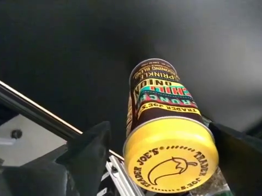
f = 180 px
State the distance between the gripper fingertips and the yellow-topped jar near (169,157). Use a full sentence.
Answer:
The yellow-topped jar near (169,157) sits 29 mm from the gripper's fingertips.
